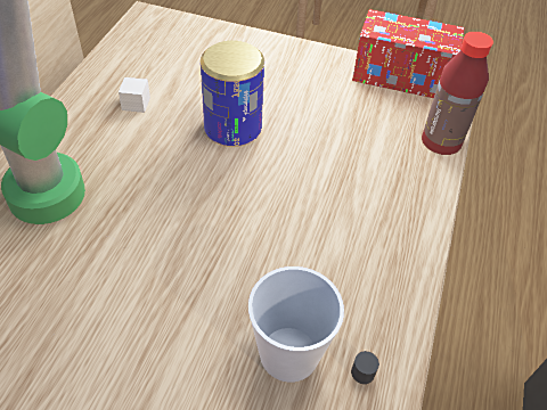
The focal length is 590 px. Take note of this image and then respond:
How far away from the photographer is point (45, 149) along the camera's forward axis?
57.9 centimetres

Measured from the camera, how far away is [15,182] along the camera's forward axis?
0.636 m

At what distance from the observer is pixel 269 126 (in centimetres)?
76.0

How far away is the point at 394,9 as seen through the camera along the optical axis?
2.393m

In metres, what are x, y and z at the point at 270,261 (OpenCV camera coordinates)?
(-0.003, 0.060, 0.628)

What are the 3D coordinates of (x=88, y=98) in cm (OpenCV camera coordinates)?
(-24.7, -14.2, 78.0)

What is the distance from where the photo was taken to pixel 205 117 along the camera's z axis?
71.8 cm

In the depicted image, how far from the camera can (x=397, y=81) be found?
80.6 cm

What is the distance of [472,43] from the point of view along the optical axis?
636mm

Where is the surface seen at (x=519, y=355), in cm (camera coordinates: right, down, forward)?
(59.0, 36.3, 144.8)

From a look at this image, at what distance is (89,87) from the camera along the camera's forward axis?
795mm

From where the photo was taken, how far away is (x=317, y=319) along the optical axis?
1.791 feet
